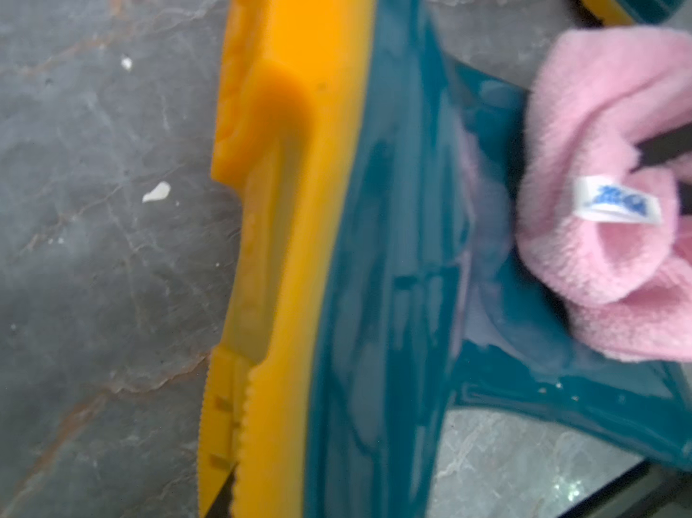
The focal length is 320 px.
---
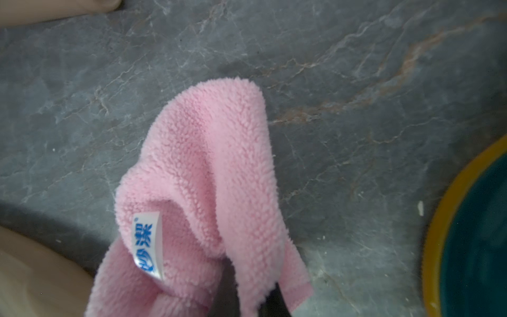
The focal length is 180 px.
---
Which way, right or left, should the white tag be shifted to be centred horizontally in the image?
Right
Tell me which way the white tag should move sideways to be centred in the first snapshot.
Left
